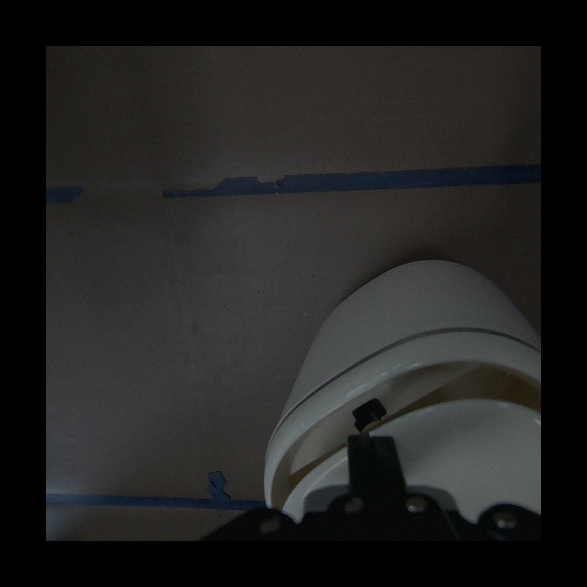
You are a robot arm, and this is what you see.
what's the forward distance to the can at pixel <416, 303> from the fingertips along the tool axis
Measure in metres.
roughly 0.055 meters
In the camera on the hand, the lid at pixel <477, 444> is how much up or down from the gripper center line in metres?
up: 0.004 meters
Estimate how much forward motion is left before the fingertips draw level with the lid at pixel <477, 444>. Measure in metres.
roughly 0.009 meters
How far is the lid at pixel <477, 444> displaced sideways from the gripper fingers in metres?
right: 0.038 meters
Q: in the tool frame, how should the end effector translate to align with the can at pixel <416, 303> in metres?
right: 0.024 meters / up: 0.048 meters
